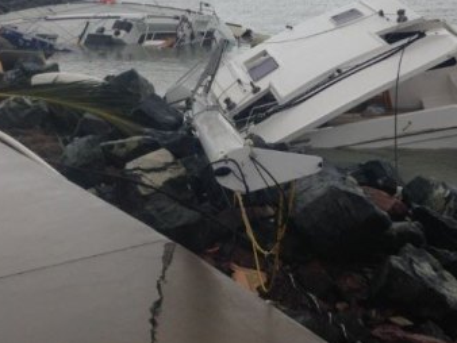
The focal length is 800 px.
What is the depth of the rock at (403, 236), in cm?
621.1
